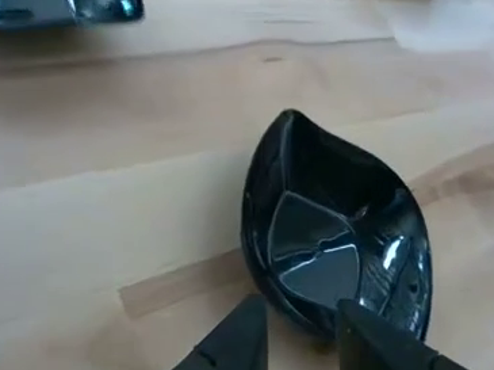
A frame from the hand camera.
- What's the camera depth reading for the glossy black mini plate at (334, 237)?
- Roughly 181mm.
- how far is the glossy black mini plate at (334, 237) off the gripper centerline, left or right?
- Probably 17mm right.
